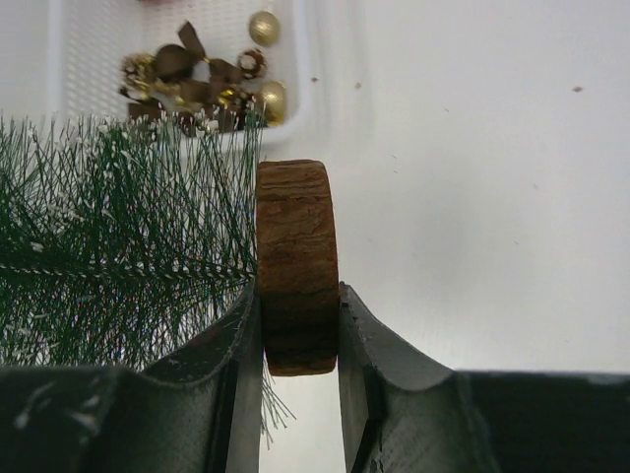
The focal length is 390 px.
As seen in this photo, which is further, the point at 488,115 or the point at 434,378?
the point at 488,115

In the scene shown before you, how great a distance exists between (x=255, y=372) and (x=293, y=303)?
3.5cm

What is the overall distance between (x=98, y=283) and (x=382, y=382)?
143mm

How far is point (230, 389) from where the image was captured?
63 millimetres

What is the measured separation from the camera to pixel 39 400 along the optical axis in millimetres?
32

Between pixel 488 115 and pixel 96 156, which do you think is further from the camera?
pixel 488 115

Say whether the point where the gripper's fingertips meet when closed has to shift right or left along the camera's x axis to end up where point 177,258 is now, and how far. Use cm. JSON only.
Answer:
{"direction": "left", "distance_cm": 5.4}

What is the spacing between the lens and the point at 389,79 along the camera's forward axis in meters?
0.474

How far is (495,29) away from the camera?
477 millimetres

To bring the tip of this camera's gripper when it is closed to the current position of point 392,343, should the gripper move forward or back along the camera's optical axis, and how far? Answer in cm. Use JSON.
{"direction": "back", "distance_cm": 6.0}

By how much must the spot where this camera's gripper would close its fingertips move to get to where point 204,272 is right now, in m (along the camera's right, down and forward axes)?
(-0.043, -0.006, 0.015)

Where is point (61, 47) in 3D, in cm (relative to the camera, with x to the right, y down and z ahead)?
(-28.1, -21.2, 42.2)

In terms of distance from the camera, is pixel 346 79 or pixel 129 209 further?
pixel 346 79

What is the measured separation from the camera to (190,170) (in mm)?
170

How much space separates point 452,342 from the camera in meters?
0.414

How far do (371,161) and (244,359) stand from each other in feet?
1.327

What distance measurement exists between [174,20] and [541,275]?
551mm

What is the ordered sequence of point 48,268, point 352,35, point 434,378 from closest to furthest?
point 434,378, point 48,268, point 352,35

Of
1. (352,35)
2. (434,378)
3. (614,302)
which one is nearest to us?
(434,378)

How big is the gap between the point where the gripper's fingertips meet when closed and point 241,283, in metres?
0.031

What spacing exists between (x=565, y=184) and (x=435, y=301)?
202 millimetres

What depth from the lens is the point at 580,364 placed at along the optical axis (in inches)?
15.83

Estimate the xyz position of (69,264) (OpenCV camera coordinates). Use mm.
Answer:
(-103, 10, 161)

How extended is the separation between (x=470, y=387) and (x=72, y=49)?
1.810ft

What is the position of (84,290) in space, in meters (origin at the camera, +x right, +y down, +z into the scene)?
(-0.097, 0.021, 0.161)

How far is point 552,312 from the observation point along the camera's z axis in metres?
0.413

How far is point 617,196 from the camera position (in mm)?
431
